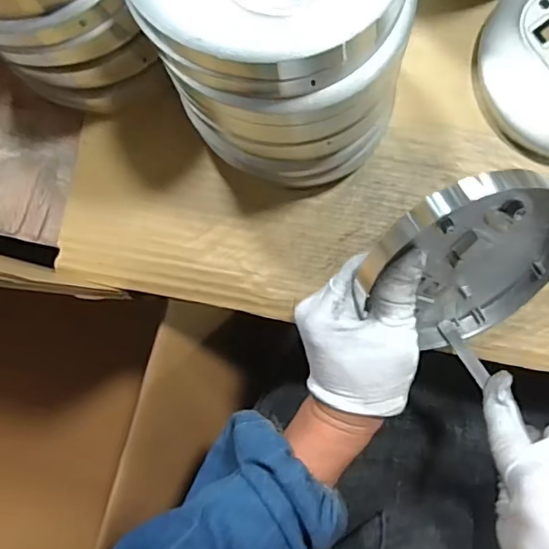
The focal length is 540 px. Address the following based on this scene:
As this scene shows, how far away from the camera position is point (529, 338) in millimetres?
356

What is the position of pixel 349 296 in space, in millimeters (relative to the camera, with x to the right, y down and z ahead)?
(44, 12, 304)

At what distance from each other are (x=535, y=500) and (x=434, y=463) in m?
0.158

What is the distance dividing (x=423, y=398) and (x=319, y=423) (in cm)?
18.0

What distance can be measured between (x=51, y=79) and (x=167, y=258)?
13.4 centimetres

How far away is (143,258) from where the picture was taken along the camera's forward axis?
39.5cm

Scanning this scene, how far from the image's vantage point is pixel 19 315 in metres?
0.981

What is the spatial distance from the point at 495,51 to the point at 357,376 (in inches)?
9.34

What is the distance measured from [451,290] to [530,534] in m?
0.149

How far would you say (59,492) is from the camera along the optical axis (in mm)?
1114

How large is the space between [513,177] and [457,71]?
12.5cm

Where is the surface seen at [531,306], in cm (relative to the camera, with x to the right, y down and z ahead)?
(18.0, 2.3, 35.8)

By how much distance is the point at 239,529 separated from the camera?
0.313 meters

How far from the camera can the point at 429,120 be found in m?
0.370

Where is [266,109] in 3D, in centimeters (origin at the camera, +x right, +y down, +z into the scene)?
(-0.2, -8.1, 26.9)

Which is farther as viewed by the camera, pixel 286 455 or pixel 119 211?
pixel 119 211

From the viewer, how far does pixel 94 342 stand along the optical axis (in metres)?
1.087

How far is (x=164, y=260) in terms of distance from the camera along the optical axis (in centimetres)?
39.4

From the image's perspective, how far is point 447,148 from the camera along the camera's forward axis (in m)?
0.366
